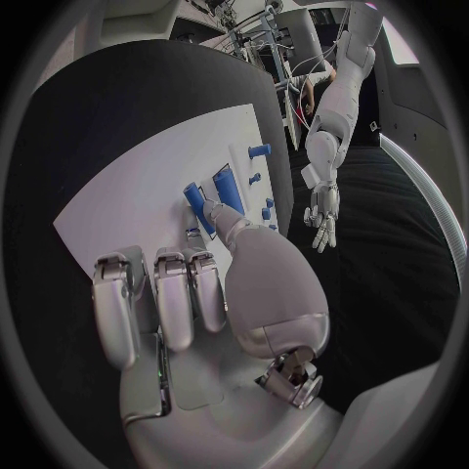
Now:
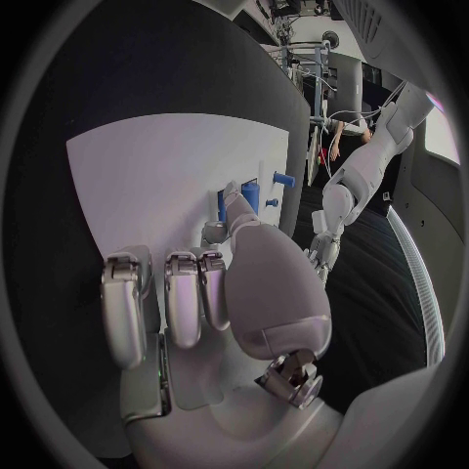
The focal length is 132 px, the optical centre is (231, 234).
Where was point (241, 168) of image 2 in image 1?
[215, 160]
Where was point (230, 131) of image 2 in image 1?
[194, 133]
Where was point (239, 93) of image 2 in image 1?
[193, 96]
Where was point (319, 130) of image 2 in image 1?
[289, 93]
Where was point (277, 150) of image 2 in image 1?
[248, 129]
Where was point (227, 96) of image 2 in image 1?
[182, 104]
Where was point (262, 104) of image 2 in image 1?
[218, 94]
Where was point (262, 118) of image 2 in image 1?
[222, 107]
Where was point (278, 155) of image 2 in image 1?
[251, 133]
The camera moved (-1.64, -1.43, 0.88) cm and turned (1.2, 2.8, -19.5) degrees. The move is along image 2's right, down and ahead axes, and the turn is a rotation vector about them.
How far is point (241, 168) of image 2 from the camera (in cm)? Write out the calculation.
Same point in image 1: (215, 160)
Lens distortion: too large to triangulate
Estimated depth ≈ 17.0 cm
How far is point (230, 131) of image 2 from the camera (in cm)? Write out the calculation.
Same point in image 1: (194, 133)
Lens distortion: too large to triangulate
Estimated depth ≈ 13.7 cm
